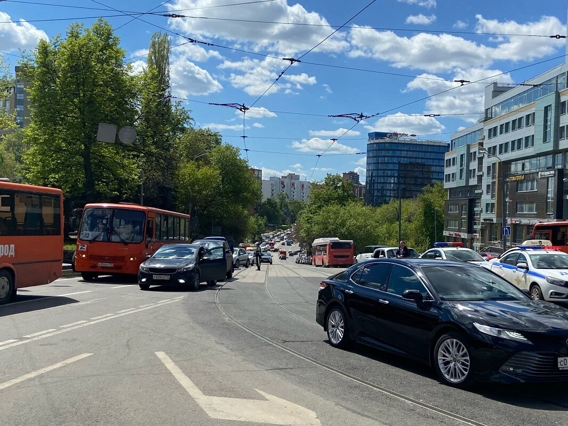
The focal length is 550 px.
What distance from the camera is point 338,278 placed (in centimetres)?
930

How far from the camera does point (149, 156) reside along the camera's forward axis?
146 feet

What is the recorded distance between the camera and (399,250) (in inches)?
842

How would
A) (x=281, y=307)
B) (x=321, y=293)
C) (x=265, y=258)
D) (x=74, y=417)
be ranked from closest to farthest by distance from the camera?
1. (x=74, y=417)
2. (x=321, y=293)
3. (x=281, y=307)
4. (x=265, y=258)

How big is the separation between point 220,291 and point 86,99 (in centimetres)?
2251

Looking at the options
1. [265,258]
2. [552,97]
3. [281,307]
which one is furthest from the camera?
[265,258]

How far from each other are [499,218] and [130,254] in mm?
58486

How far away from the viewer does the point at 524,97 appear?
62594 millimetres

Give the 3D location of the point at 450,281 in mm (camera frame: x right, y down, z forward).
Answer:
(2240, 921, 7461)

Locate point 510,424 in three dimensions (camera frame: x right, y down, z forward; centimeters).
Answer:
(208, 195, 510)

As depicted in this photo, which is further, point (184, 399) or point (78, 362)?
point (78, 362)

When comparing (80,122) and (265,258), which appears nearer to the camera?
(80,122)

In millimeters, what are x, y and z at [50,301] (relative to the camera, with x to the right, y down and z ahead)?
(-5647, 2144, 13406)

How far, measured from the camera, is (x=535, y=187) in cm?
5938

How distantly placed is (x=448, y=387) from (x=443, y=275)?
5.47 ft

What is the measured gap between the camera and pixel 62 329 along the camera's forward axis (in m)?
9.60

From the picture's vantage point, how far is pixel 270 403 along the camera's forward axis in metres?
5.61

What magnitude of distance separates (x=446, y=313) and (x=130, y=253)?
627 inches

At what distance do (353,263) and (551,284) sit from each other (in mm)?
38497

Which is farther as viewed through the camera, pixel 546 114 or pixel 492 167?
pixel 492 167

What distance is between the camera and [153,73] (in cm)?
4503

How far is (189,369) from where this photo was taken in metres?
6.95

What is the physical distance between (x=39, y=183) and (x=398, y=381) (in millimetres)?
35655
